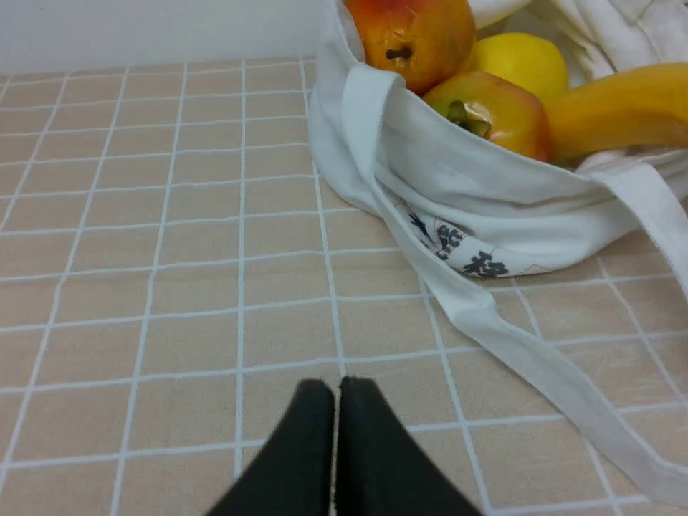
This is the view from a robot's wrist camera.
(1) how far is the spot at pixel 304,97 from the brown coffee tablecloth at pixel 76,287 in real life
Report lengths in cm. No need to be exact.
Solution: around 23 centimetres
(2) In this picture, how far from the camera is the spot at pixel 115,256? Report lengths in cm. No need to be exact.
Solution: around 35 centimetres
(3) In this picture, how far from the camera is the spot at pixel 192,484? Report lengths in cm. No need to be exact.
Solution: around 25 centimetres
